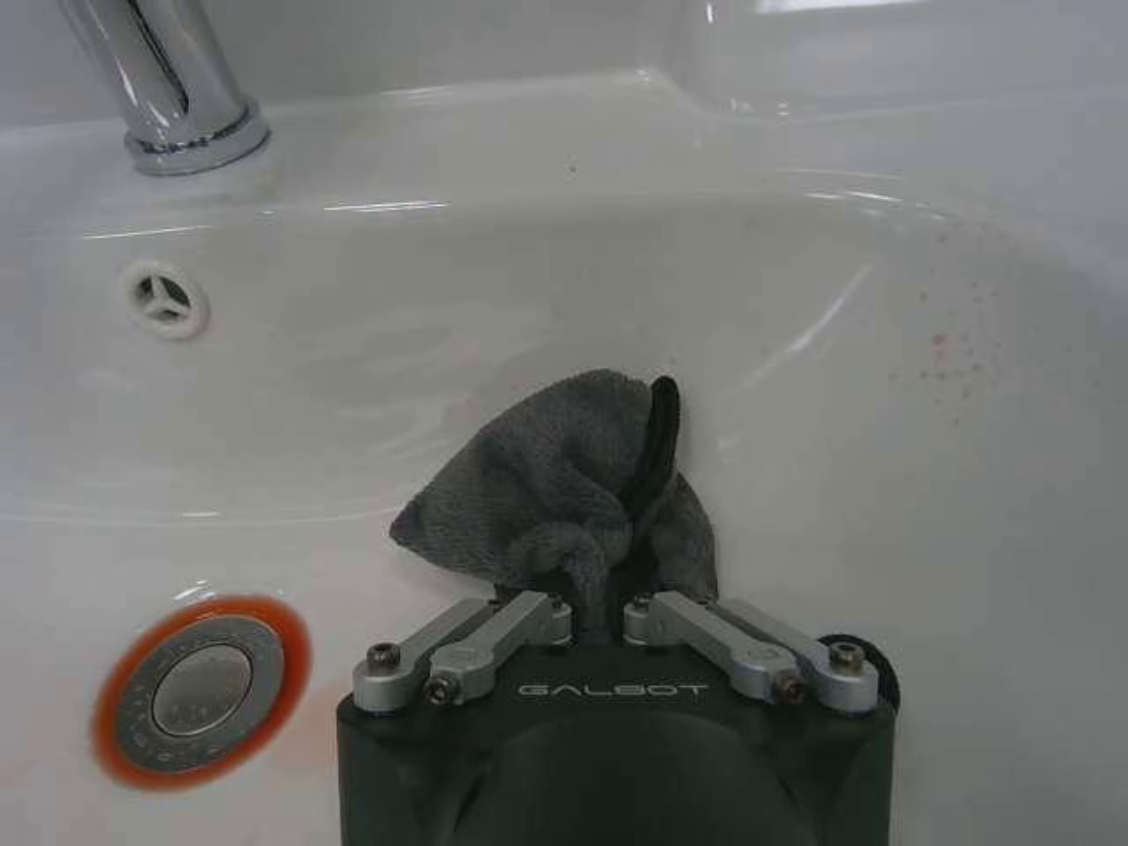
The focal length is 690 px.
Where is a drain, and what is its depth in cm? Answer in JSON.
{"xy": [200, 690], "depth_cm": 24.1}
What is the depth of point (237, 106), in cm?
23.9
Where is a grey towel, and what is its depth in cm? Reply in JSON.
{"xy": [564, 496], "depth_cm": 20.6}
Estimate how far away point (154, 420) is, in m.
0.26
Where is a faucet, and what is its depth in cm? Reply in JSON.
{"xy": [168, 80], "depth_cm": 22.7}
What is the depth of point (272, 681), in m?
0.24
